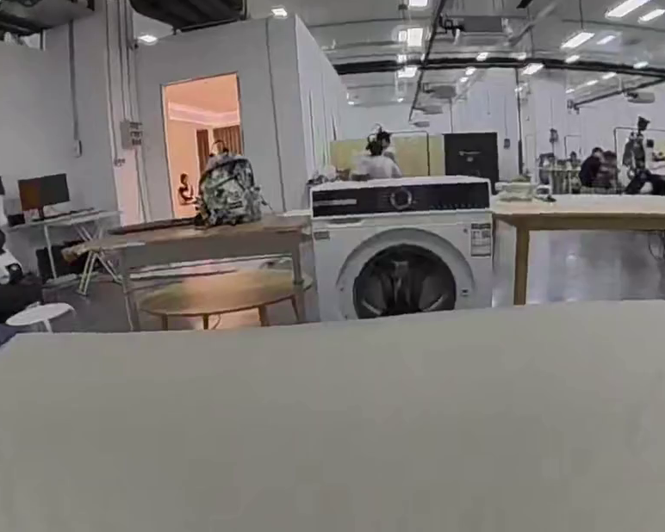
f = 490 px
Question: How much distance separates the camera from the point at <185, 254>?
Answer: 71.1 in

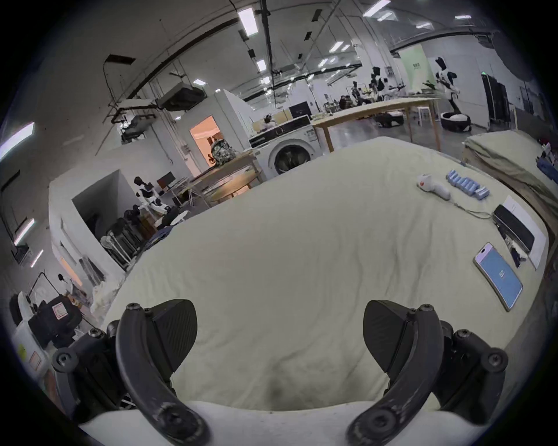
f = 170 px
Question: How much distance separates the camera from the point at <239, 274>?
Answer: 18.3 in

